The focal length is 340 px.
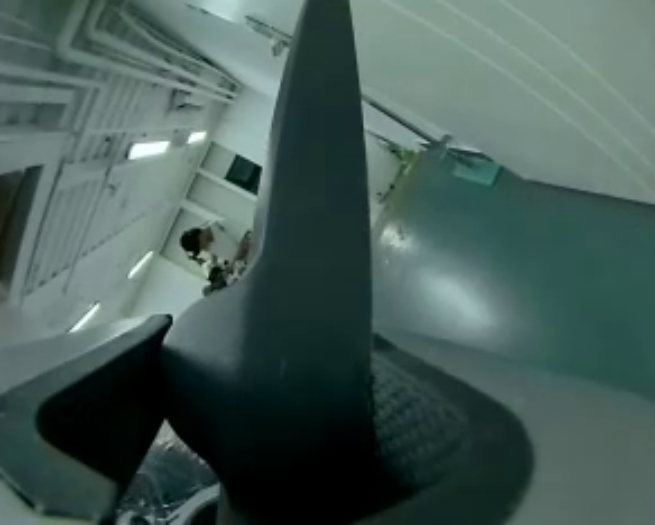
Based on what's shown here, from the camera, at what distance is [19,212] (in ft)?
6.320

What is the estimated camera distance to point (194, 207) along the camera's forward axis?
6139 millimetres

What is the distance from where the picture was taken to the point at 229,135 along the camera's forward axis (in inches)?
222.60

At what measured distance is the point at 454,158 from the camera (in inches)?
70.44

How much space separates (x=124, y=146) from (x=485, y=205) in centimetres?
335.1

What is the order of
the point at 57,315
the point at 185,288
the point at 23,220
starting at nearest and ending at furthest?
the point at 23,220, the point at 57,315, the point at 185,288

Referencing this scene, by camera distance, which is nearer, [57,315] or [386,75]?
[386,75]

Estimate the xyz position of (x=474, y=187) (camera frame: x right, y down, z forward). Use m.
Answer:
(0.688, -0.315, 1.545)

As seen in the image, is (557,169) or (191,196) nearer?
(557,169)

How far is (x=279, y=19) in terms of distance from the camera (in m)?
0.713

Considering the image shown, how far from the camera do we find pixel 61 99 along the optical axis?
1.586m

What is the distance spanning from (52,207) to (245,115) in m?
3.976

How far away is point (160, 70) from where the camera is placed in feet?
9.079

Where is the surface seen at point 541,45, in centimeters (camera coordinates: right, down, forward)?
(31.0, -26.5, 37.8)

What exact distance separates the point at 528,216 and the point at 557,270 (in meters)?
0.261

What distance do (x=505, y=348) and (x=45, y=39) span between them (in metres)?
2.563

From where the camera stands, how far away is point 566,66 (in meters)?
0.396
